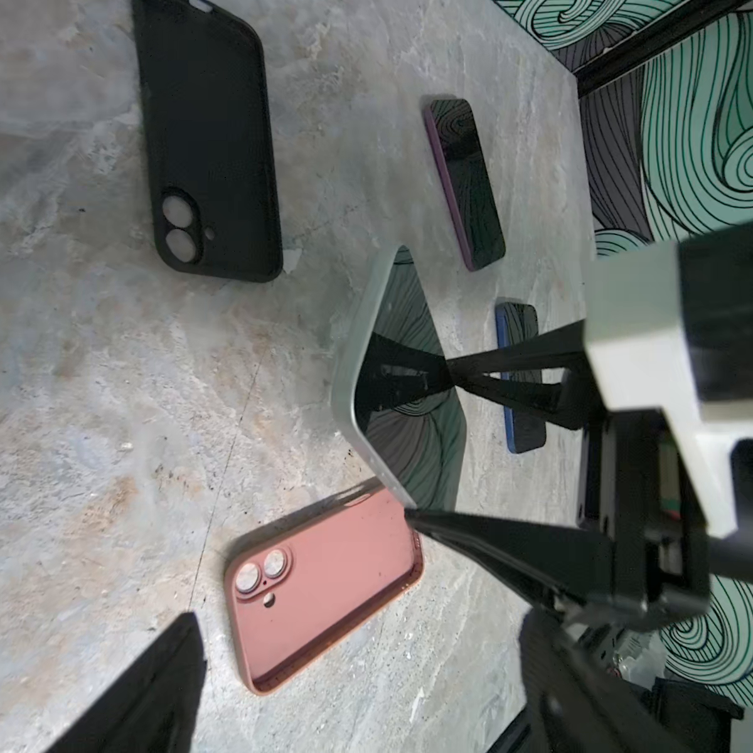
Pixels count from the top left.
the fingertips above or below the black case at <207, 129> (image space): Below
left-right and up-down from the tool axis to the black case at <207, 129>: 0.084 m left; 0.103 m up
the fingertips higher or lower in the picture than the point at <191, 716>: Higher
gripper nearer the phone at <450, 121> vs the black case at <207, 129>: The black case
